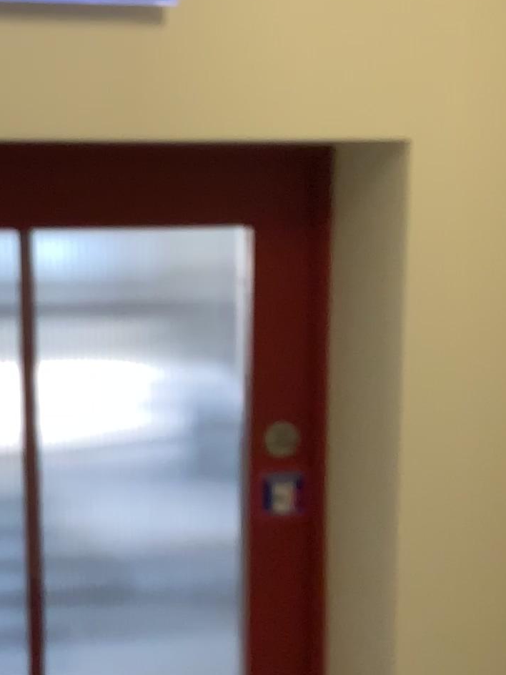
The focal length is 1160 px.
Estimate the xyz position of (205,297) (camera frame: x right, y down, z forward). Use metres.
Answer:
(-0.14, -0.11, 3.40)

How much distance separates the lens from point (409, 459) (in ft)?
5.69

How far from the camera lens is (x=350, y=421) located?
1928mm

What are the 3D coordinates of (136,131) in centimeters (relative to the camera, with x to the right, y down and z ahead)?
(-15, -27, 154)

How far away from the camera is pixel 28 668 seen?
6.79 feet

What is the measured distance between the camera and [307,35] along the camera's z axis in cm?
159

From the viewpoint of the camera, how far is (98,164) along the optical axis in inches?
74.0

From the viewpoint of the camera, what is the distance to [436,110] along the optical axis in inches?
65.1

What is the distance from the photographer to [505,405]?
1.76 metres

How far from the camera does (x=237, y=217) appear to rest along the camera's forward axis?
195 cm

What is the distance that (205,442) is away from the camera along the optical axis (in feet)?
11.0
